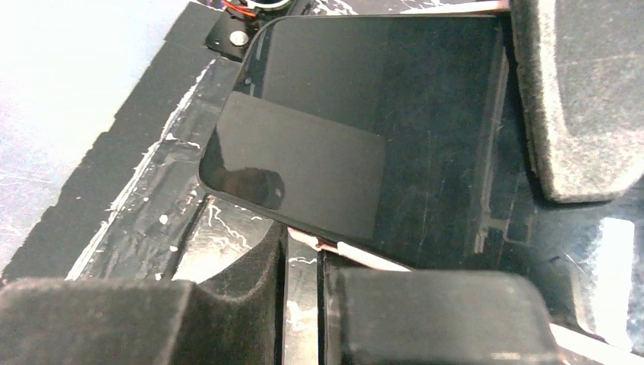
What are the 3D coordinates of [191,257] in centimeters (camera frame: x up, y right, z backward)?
(-6.2, -11.4, -28.7)

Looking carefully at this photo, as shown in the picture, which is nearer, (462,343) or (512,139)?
(462,343)

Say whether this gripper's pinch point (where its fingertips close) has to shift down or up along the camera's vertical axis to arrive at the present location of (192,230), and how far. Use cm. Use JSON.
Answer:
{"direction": "down", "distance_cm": 2.3}

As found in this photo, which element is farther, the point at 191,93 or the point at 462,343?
the point at 191,93

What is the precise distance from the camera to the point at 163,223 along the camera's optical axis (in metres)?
0.296

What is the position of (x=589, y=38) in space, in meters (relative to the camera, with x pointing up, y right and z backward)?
(0.027, 0.050, -0.060)

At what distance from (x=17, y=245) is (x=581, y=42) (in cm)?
38.0

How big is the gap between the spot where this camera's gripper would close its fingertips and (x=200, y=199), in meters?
0.190

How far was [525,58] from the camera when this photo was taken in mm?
65

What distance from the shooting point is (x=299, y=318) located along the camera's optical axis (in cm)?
27.9

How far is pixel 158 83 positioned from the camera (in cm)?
34.3

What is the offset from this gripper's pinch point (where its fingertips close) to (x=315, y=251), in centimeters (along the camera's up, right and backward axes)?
(-4.2, 0.1, -15.0)

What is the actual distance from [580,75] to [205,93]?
1.121 feet

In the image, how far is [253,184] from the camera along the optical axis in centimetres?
9.4

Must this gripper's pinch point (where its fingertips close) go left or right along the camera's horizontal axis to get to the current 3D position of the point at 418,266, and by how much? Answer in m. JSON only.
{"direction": "right", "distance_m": 0.029}

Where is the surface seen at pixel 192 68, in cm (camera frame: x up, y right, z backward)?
(12.7, -14.1, -35.4)

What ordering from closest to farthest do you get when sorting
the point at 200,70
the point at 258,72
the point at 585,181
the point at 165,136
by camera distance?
the point at 585,181, the point at 258,72, the point at 165,136, the point at 200,70

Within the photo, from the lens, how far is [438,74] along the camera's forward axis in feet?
0.257

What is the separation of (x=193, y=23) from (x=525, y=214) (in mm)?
409

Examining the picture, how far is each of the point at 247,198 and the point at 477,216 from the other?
6.0 centimetres

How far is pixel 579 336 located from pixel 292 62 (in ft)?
0.305

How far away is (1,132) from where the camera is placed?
30.7 centimetres

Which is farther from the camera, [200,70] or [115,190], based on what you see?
[200,70]

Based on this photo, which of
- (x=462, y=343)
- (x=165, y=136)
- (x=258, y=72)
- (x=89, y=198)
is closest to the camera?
(x=462, y=343)

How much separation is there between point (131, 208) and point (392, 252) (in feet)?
0.957

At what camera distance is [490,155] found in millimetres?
71

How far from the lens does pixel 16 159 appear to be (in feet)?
0.983
